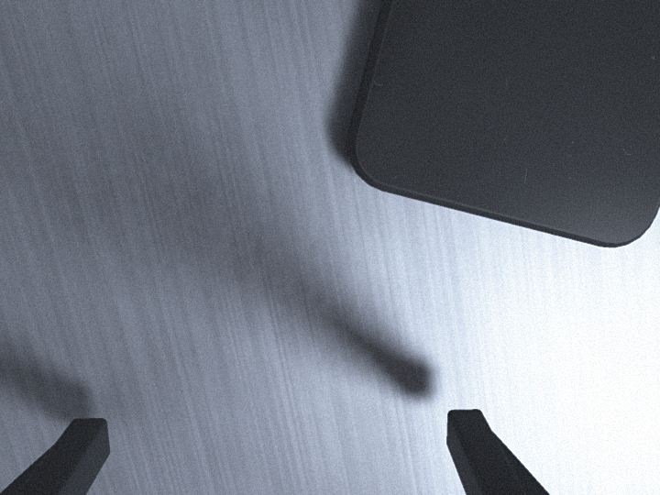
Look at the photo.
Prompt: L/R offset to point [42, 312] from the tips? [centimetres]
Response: Left by 5.6 cm.

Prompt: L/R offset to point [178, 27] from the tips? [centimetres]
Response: Left by 2.1 cm.

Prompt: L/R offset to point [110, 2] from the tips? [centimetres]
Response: Left by 3.5 cm.

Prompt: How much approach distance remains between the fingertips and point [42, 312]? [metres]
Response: 0.007 m.

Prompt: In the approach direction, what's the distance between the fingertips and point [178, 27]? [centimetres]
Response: 0.9 cm.

